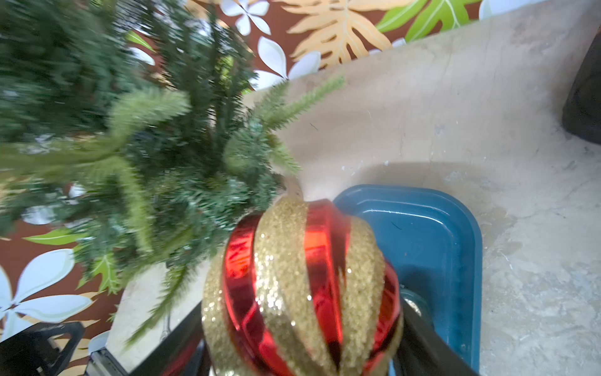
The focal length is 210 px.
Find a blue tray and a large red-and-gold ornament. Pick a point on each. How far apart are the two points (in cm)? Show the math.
Blue tray: at (426, 230), depth ≈ 27.8 cm
Large red-and-gold ornament: at (301, 303), depth ≈ 5.7 cm
Offset across the image ≈ 16.9 cm
Depth offset = 27.8 − 5.7 = 22.1 cm
Distance = √(offset across the image² + depth offset²) = √(16.9² + 22.1²) = 27.8 cm
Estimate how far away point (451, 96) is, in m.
0.321
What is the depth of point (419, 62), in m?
0.366
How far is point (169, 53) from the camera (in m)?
0.165
